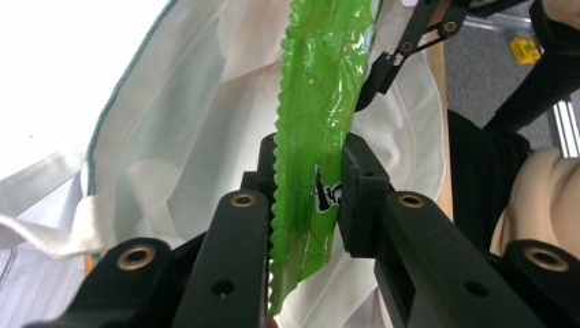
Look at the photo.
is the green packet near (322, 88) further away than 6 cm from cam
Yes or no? yes
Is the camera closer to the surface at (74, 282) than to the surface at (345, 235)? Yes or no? no
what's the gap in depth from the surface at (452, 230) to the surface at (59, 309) 15.4 cm
